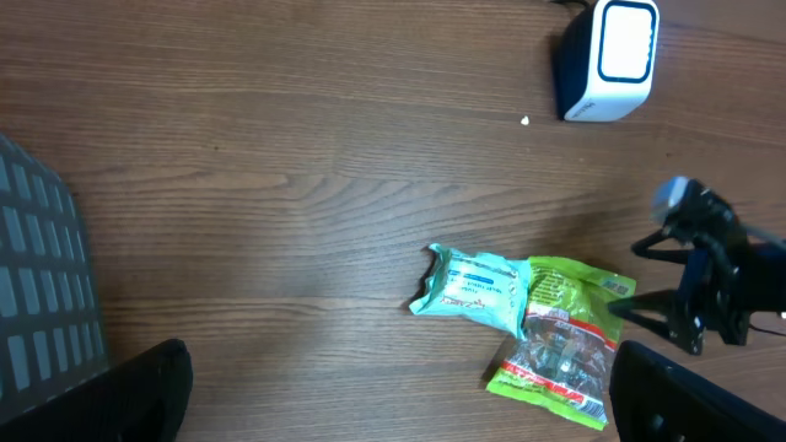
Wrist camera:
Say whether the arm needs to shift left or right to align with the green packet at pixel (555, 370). That's right.
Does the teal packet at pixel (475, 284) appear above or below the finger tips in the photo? In the photo, the teal packet at pixel (475, 284) is above the finger tips.
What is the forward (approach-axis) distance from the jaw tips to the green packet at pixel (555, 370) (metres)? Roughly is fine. The green packet at pixel (555, 370): 0.23 metres.
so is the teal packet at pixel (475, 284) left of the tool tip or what no
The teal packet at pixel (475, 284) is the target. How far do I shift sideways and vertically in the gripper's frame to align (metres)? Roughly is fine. It's 0.08 metres right and 0.15 metres down in the gripper's frame.
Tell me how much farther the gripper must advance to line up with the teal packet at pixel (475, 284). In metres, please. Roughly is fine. Around 0.25 metres forward.
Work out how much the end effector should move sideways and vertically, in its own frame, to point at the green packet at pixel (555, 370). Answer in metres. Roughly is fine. You'd move 0.16 metres right and 0.24 metres down.
